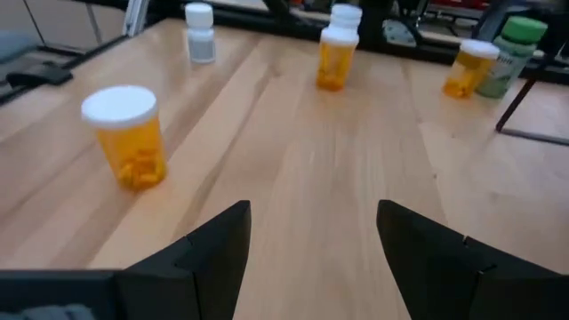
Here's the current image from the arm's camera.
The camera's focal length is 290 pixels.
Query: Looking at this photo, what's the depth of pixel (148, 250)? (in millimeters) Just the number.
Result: 183
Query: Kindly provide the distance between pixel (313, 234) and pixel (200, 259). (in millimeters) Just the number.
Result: 151
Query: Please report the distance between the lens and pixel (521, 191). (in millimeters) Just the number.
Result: 265
